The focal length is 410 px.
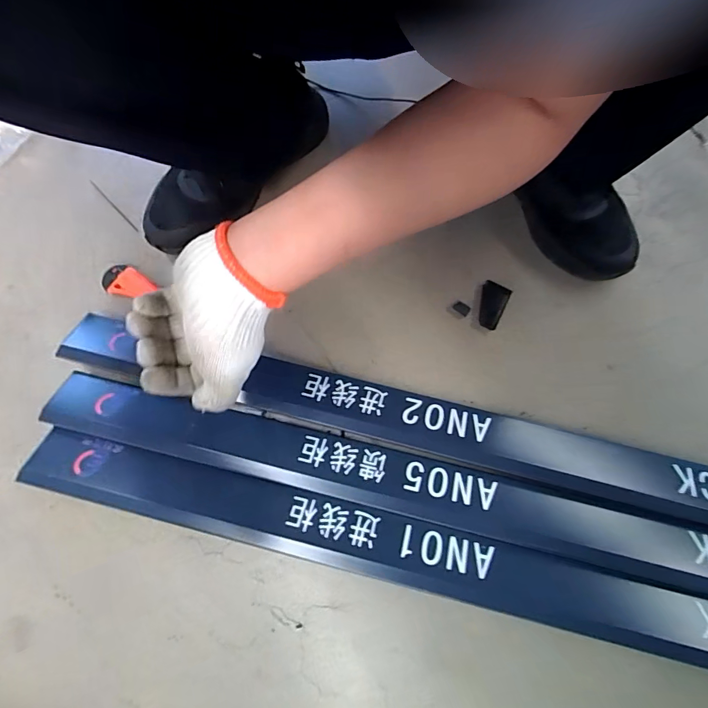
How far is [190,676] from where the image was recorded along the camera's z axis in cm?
43.5

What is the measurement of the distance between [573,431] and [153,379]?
42.2 cm

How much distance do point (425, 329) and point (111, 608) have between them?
0.435 m

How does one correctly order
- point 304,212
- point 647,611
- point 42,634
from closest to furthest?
point 304,212, point 647,611, point 42,634

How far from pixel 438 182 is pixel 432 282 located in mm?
249

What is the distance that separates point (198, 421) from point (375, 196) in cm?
31.2

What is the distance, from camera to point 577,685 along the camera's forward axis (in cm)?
38.2

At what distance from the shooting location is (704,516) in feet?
1.280

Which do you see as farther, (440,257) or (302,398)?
(440,257)

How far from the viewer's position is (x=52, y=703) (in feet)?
1.468

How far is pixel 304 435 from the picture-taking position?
0.456 metres

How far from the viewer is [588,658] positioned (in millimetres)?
377

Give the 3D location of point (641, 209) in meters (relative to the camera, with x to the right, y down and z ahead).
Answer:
(0.385, -0.194, 0.497)

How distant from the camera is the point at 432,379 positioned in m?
0.473

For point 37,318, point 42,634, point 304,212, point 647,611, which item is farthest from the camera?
point 37,318

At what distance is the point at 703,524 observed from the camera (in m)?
0.389

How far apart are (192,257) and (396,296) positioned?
0.275 metres

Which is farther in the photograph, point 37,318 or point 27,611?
point 37,318

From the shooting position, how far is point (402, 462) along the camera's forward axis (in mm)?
436

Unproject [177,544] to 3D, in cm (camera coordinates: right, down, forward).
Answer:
(-18.0, 19.5, 46.5)

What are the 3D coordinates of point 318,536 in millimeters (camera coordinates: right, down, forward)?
(-32, 177, 422)

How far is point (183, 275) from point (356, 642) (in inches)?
14.95
